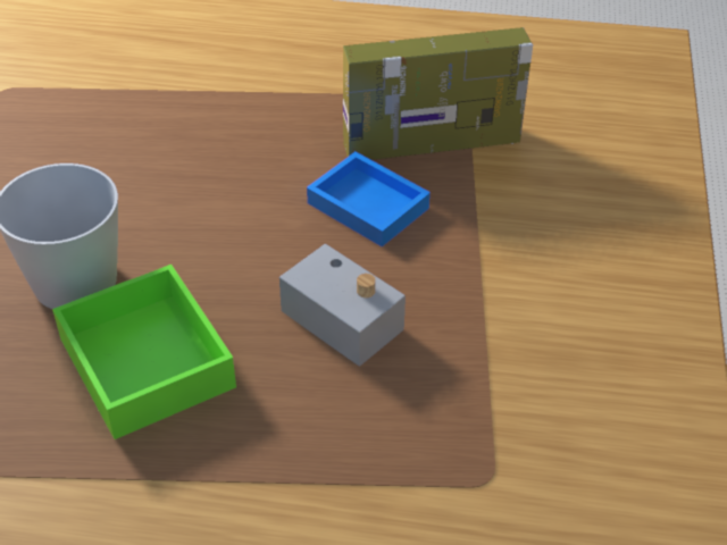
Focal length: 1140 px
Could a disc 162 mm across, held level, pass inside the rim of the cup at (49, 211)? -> no
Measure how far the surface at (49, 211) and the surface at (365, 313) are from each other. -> 243 mm
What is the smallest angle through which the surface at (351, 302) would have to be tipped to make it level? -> 0 degrees
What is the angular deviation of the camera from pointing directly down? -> 45 degrees
